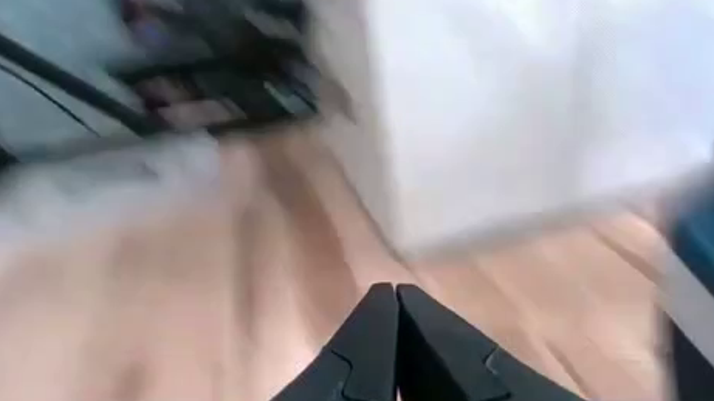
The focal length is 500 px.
What's the depth to the surface at <624, 384>?
=> approx. 26.2 cm
Please tell me the depth of the surface at <471, 234> as seen from the camera.
=> approx. 38.4 cm
Could you check if the surface at <567, 85> is closer to the camera than 70 cm?
=> yes
How much distance lies between the surface at <290, 140> and the surface at <211, 341>, point to point?
=> approx. 36.3 cm
Distance of the surface at <163, 10> from the lens?
=> approx. 48.8 cm
